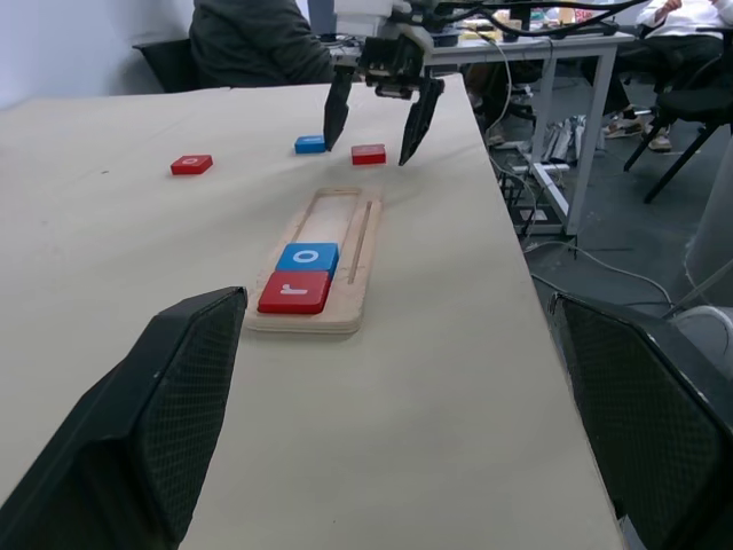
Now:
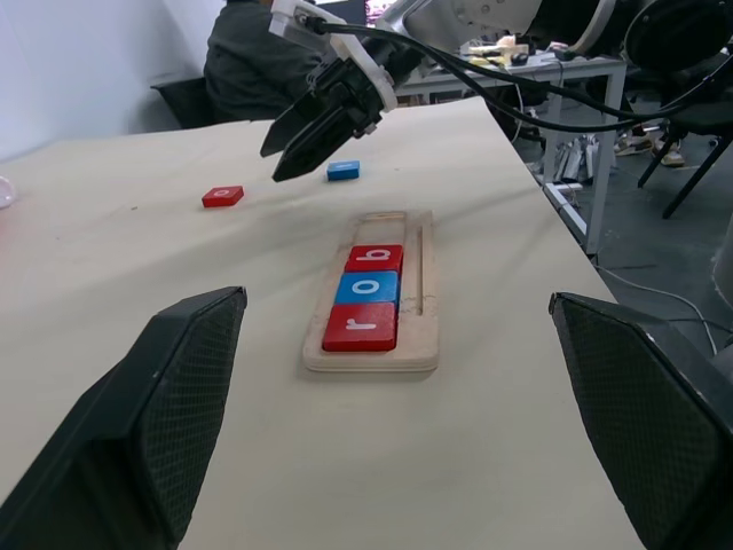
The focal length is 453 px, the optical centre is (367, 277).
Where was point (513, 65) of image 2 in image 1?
[504, 42]
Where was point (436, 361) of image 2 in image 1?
[358, 325]
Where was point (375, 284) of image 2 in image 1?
[314, 254]
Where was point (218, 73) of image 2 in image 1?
[203, 35]
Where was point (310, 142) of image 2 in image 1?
moved
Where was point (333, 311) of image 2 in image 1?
[273, 276]
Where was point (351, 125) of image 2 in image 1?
moved
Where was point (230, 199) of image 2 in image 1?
[198, 168]
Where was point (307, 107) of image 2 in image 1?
moved
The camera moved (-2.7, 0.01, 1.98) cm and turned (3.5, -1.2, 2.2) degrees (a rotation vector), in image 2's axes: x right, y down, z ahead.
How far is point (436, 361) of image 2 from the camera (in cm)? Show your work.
In image 1: (358, 325)
Lens distortion: small
With the camera's turn undone = (358, 325) rotated by (-3.5, 1.2, -2.2) degrees = (370, 353)
Parallax in x = 370 - 436 = -66 px
Pixels from centre = 370 - 367 = 3 px
Depth = (focal length * move right - pixels from centre * move ahead) / parallax = (453 * (-2.7) - 3 * 1.98) / (-66) = (-1223.1 - 5.94) / (-66) = -1229.04 / (-66) = 18.6 cm
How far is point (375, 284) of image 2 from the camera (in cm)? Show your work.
In image 1: (314, 254)
Lens distortion: small
With the camera's turn undone = (314, 254) rotated by (-3.5, 1.2, -2.2) degrees = (323, 284)
Parallax in x = 323 - 375 = -52 px
Pixels from centre = 323 - 367 = -44 px
Depth = (focal length * move right - pixels from centre * move ahead) / parallax = (453 * (-2.7) - (-44) * 1.98) / (-52) = (-1223.1 - (-87.12)) / (-52) = -1135.98 / (-52) = 21.8 cm
